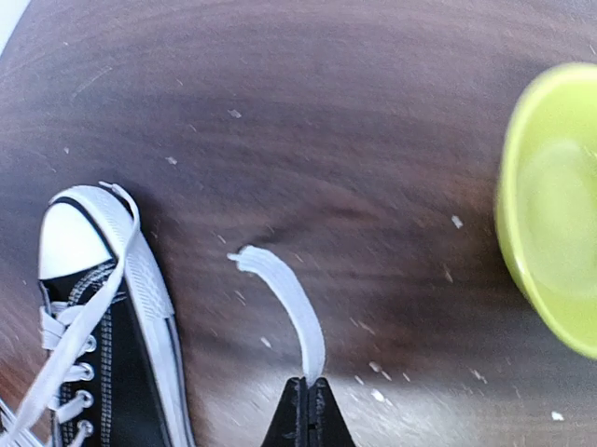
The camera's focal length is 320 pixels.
Input: Is the lime-green bowl at (550, 206) less than 5 cm from the camera? True or false?
Output: false
Input: From where this photo was taken, how far away is the surface at (102, 376)?
Output: Somewhere near 12.2 cm.
Input: Checking: how far is the surface at (69, 230) from my camera right now?
Output: Roughly 14.2 cm from the viewpoint.
Input: Tell me how far into the scene the surface at (66, 353) sits, measured from the camera.
Output: The camera is 9.9 cm from the surface at (66, 353).
Input: Quick one: depth of the surface at (324, 270)?
Output: Roughly 14.9 cm.
Input: Please give distance of the surface at (461, 186) from the surface at (69, 230).
Output: ~20.6 cm
Input: Less than 20 cm between the lens and the surface at (473, 182)? True or false?
Output: true
Input: i need the depth for the surface at (461, 186)
Output: It's roughly 13.8 cm from the lens.
